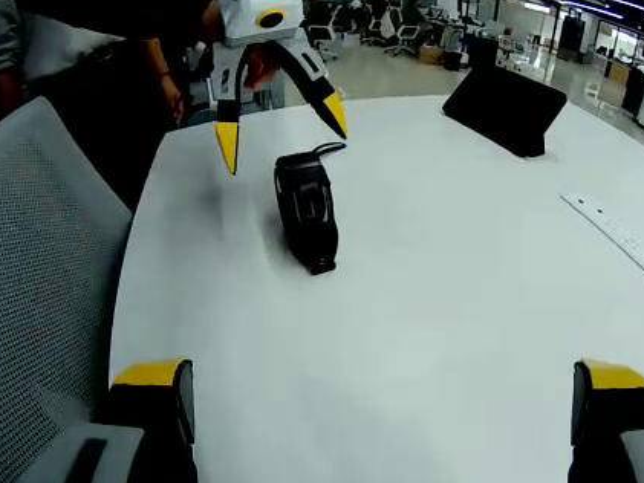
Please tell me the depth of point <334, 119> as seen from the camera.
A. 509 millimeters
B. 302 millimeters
B.
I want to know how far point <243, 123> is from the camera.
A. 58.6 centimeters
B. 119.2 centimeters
A.
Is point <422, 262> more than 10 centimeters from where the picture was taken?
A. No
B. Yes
B.
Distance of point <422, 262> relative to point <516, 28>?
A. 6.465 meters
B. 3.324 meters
A.
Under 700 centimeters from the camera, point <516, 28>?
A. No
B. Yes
B.
